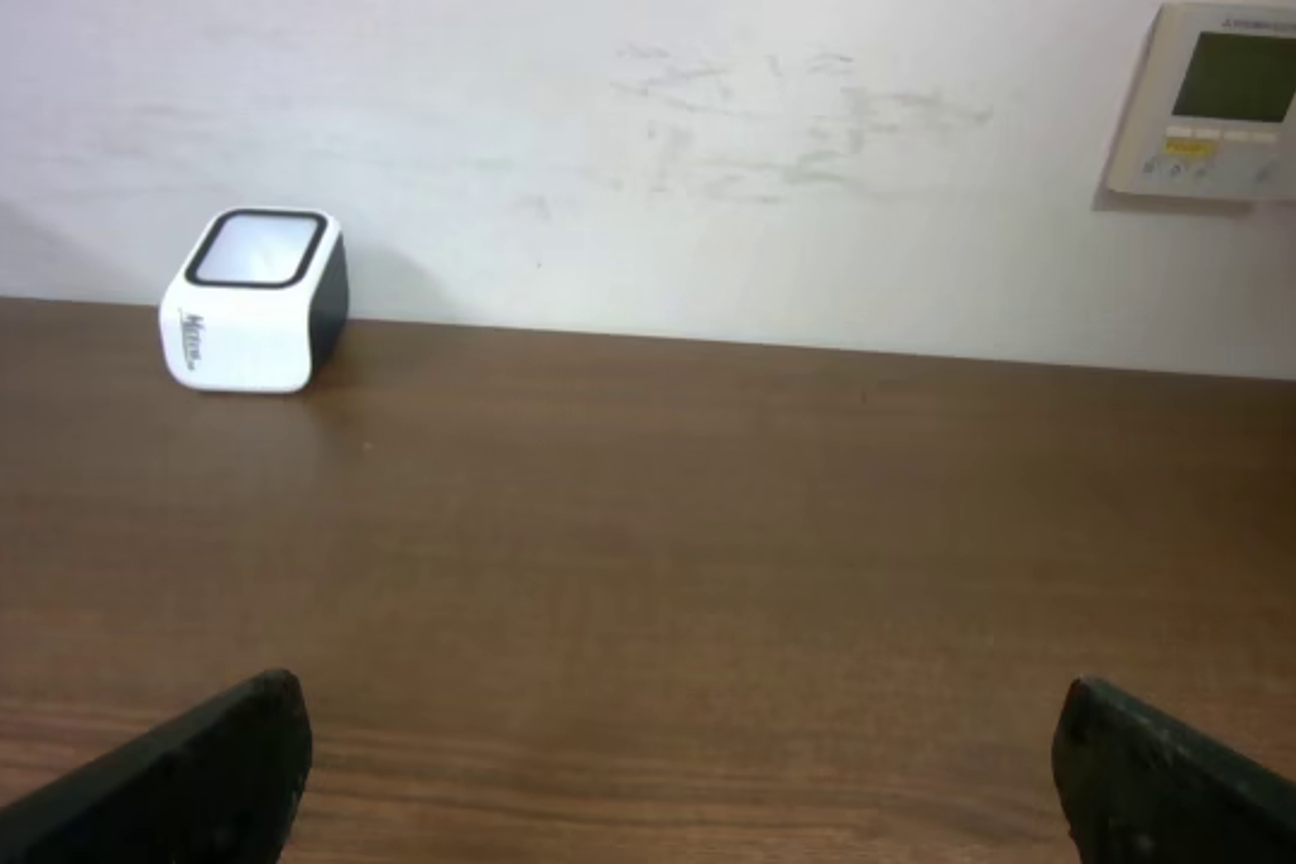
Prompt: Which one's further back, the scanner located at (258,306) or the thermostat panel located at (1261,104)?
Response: thermostat panel

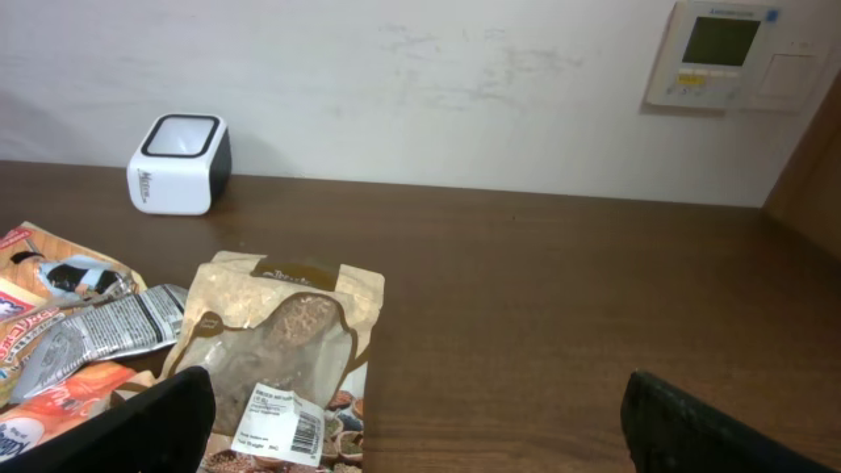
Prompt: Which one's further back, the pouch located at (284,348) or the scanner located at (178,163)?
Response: scanner

